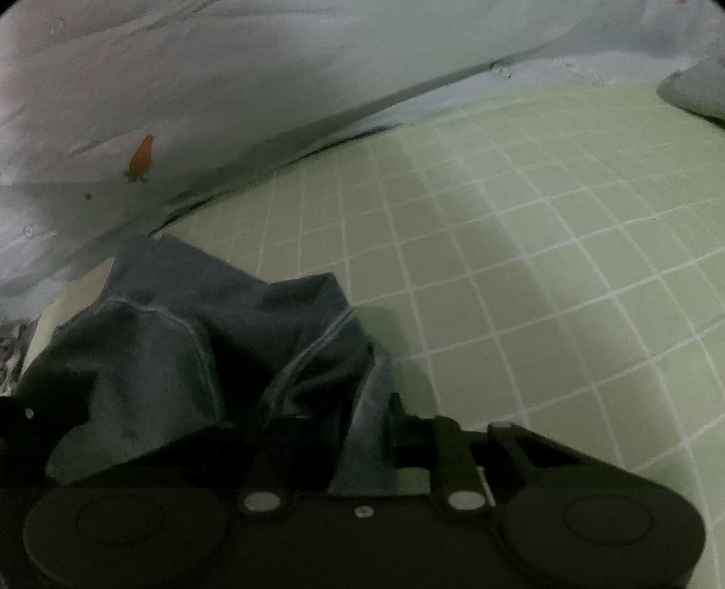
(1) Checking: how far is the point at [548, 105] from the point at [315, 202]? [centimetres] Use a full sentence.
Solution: The real-world distance between the point at [548, 105] and the point at [315, 202] is approximately 28.9 centimetres.
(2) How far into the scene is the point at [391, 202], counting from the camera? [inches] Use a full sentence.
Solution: The distance between the lens and the point at [391, 202] is 11.2 inches.
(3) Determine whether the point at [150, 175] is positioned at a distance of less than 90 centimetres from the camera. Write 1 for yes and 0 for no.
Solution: 1
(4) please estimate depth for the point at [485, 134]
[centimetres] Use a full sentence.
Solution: The depth of the point at [485, 134] is 31.2 centimetres.
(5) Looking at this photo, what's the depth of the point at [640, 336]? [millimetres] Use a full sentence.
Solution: The camera is separated from the point at [640, 336] by 145 millimetres.
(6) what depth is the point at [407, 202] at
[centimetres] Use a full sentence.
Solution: From the viewpoint of this photo, the point at [407, 202] is 27.9 centimetres away.
